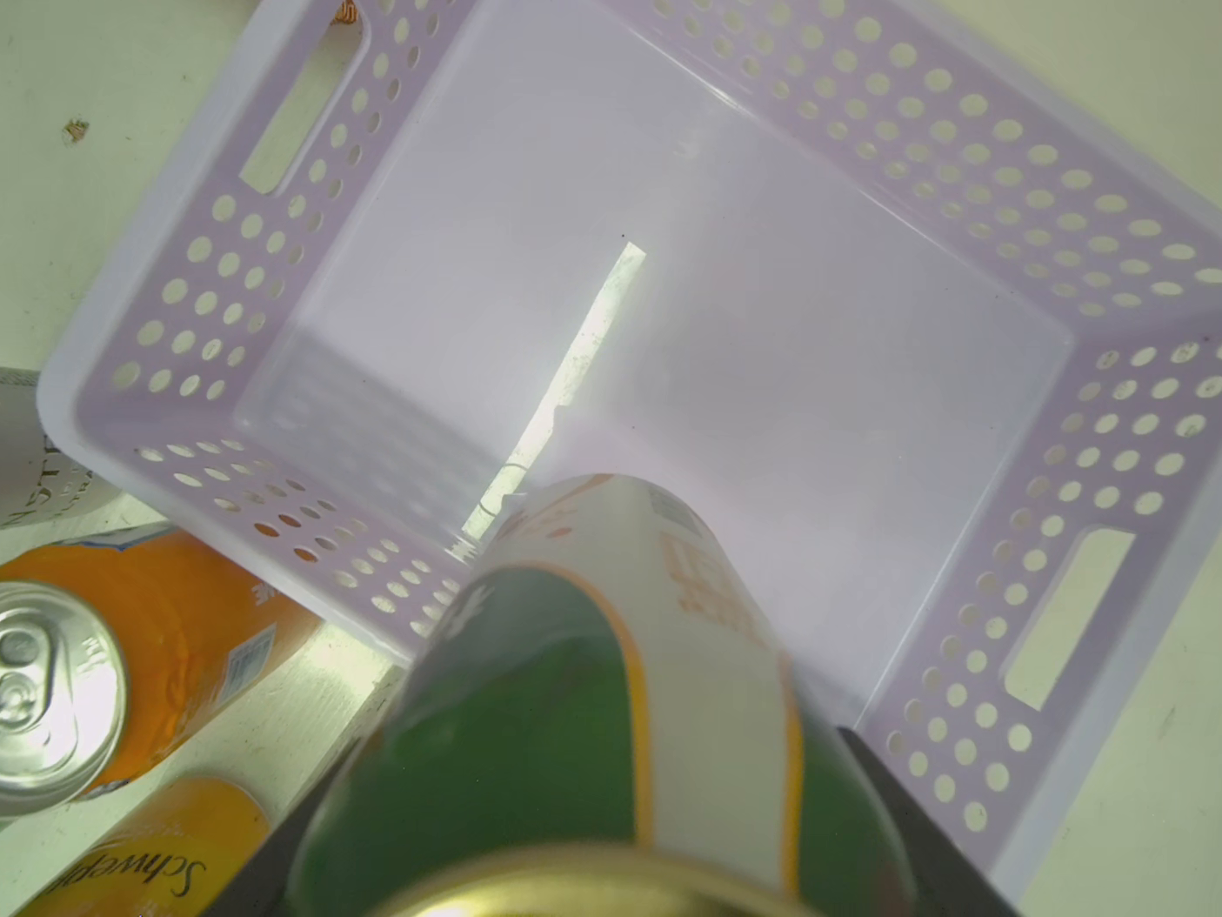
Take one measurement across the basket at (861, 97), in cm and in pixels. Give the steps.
Real size ≈ 35.2 cm
Opposite edges: (227, 60), (1170, 622)
Size in pixels = √((1170 − 227)² + (622 − 60)²) = 1098 px
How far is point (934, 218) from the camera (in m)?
0.257
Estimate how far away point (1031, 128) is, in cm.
19.6
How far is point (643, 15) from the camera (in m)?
0.248
